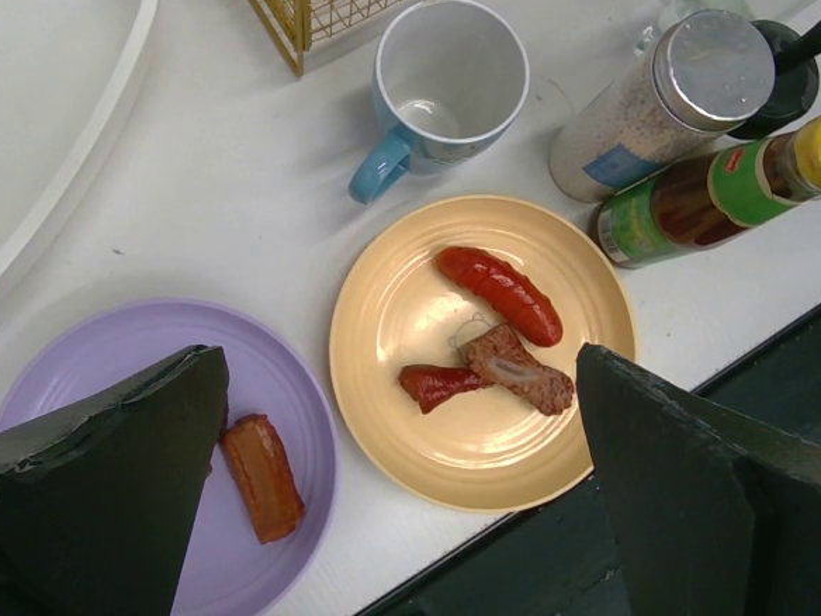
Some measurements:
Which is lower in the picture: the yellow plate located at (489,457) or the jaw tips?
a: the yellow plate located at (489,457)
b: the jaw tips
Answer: a
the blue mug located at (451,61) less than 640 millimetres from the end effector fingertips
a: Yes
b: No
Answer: a
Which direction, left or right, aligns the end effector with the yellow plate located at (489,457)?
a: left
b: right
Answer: b
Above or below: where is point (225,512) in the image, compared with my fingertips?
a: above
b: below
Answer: b
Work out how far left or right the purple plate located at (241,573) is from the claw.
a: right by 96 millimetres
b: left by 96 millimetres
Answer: b
